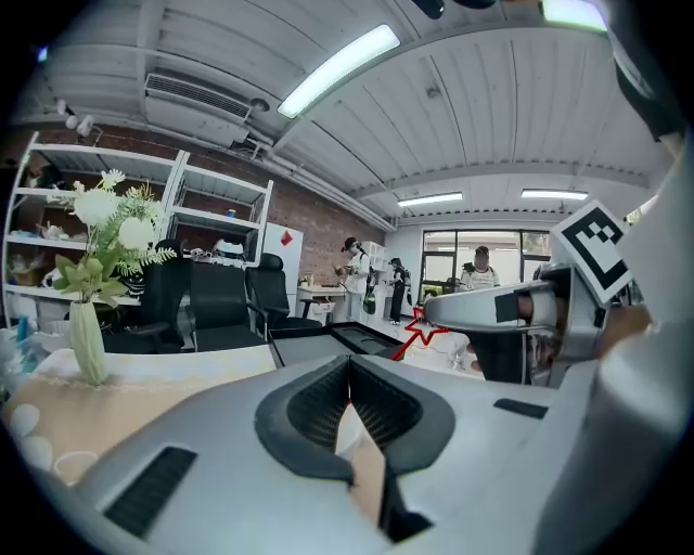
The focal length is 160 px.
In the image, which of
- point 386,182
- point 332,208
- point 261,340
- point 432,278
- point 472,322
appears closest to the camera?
point 472,322

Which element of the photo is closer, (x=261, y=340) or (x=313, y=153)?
(x=261, y=340)

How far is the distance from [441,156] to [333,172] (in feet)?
5.993

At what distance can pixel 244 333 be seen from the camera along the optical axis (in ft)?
3.735

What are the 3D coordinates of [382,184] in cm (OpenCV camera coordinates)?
(61.5, -164.2, 264.5)

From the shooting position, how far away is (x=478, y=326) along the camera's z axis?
0.091 m

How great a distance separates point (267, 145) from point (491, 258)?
4.907 metres

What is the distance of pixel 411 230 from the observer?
4.356 meters

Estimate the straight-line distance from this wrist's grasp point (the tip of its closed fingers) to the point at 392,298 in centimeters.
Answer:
404.6

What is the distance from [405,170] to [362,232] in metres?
1.854

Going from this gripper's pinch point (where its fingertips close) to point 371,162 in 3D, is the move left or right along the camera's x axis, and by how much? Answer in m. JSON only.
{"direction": "right", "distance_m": 0.373}

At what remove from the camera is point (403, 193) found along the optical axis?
10.228ft

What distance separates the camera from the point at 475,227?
340.4 cm

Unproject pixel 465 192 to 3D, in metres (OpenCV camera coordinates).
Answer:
(2.283, -1.644, 2.552)

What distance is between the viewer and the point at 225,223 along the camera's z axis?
142.0cm

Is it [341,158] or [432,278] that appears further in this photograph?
[432,278]

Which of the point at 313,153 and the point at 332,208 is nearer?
the point at 313,153

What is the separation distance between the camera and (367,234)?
4.142 meters

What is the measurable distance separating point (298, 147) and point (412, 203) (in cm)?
214.3

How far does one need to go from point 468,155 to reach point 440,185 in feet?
3.028

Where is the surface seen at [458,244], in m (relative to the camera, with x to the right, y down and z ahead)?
(2.836, -0.843, 3.695)

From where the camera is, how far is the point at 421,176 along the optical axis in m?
2.353

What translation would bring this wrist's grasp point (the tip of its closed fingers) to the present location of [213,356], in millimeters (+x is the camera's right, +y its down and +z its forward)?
(-312, 125, 178)

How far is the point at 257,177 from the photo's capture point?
2006mm

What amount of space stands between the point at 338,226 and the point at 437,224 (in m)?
2.720

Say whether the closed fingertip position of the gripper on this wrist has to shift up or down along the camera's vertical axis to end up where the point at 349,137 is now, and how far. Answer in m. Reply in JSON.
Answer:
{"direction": "up", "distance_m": 1.937}

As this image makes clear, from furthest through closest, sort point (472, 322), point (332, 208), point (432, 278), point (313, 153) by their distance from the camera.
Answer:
point (432, 278), point (332, 208), point (313, 153), point (472, 322)
